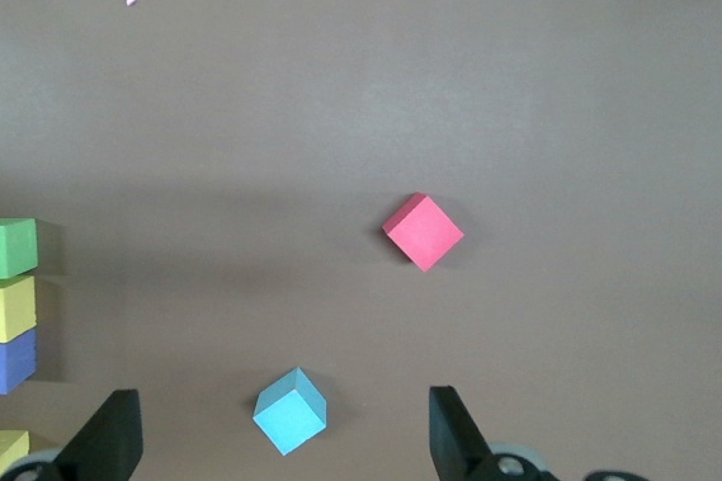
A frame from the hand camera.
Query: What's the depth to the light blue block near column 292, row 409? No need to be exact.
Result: It's 549 millimetres away.
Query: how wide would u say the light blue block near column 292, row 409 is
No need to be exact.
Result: I'd put it at 77 millimetres.
